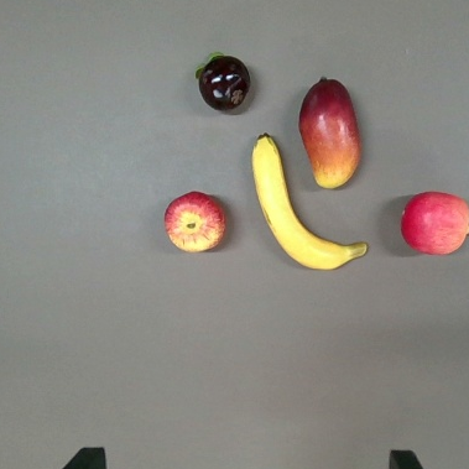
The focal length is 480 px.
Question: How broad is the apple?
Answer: 0.072 m

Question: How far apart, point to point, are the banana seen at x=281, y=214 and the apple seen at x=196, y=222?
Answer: 0.102 m

